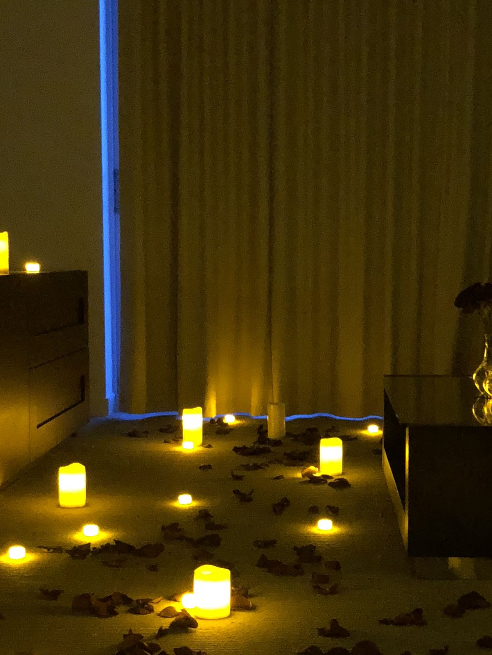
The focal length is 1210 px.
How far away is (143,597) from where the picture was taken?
2672mm

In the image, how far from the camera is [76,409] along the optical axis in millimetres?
4764

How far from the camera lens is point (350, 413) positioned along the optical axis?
18.2 feet

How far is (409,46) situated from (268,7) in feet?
2.13

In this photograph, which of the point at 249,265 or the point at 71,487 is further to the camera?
the point at 249,265

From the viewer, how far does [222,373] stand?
18.4 feet

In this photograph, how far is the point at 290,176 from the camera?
218 inches

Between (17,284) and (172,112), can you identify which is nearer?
(17,284)

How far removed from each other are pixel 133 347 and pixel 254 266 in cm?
67

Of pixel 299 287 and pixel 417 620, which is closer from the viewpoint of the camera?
pixel 417 620

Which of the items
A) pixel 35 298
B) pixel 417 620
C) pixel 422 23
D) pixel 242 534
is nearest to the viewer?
pixel 417 620

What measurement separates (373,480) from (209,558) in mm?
1140

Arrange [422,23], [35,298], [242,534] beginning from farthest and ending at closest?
[422,23] > [35,298] > [242,534]

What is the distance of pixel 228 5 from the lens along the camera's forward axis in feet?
18.1

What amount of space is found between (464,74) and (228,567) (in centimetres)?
325

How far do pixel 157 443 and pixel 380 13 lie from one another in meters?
2.18

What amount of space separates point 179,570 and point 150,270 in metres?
2.82

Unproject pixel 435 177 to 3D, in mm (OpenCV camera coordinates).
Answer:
(857, -671, 5491)

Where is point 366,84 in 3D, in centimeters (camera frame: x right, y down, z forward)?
(54, -108, 549)

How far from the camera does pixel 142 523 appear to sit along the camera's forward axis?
3438 mm

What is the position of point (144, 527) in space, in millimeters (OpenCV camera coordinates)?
(-286, 563, 3389)

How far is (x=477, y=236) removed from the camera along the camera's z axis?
217 inches

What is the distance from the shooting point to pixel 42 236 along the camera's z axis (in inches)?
220
